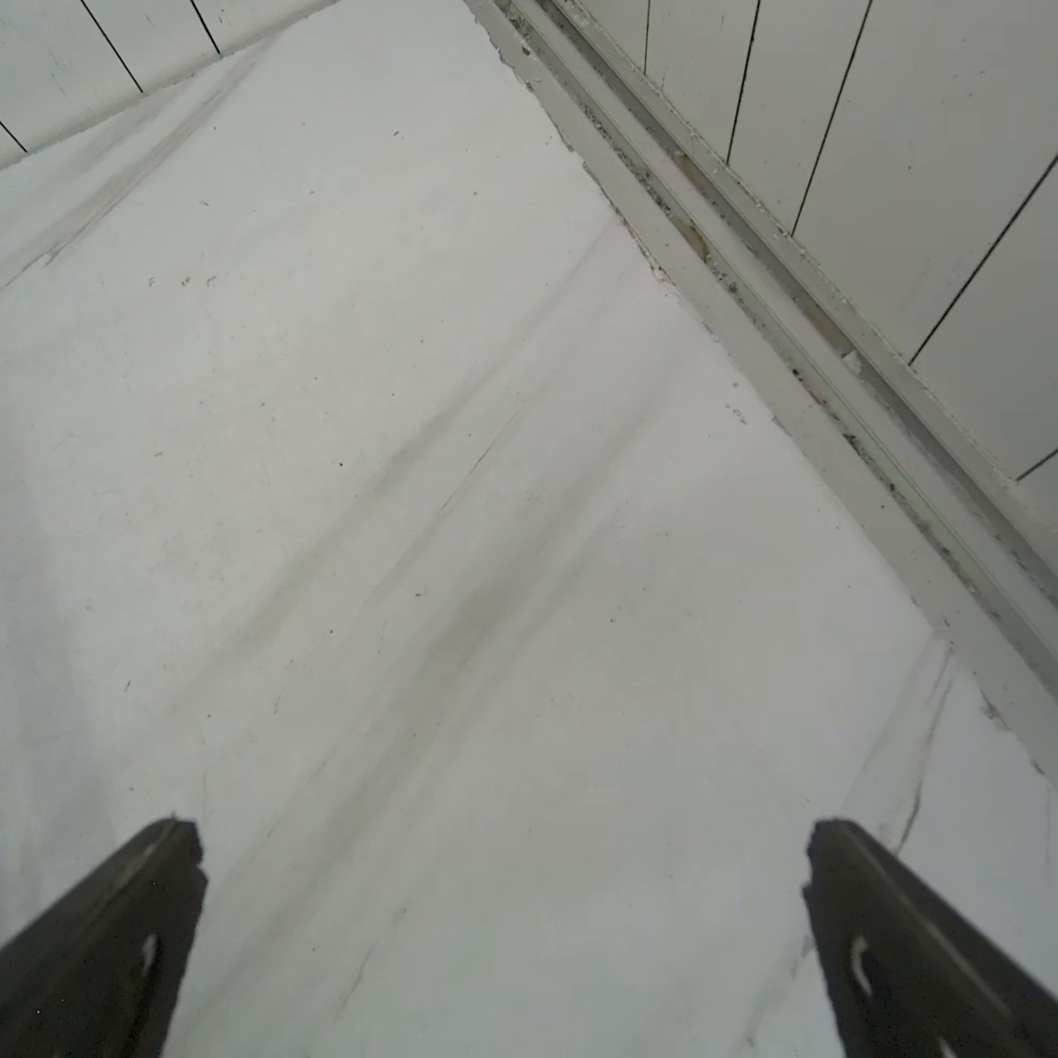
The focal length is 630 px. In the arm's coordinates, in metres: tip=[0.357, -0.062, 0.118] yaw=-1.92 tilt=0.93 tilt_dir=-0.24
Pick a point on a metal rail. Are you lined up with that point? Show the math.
Metal rail: pixel (844, 342)
Where the gripper would land if lowered vertically: (559, 841)
Gap right in the picture ≈ 0.129 m
Gap up in the picture ≈ 0.182 m
Picture right, in the arm's axes = (cos(yaw), sin(yaw)) = (cos(-1.92), sin(-1.92)) = (-0.342, -0.940)
Picture up, in the arm's axes = (-sin(yaw), cos(yaw)) = (0.940, -0.342)
Move = gap right * picture right + gap up * picture up = 0.129 * (-0.342, -0.940) + 0.182 * (0.940, -0.342) = (0.127, -0.184) m
Goal = tip + move = (0.357, -0.062) + (0.127, -0.184) = (0.484, -0.246) m
Length of the move = sqrt(0.127^2 + (-0.184)^2) = 0.224 m
Lined up (within 0.02 m)? 0.224 >= 0.02, so no
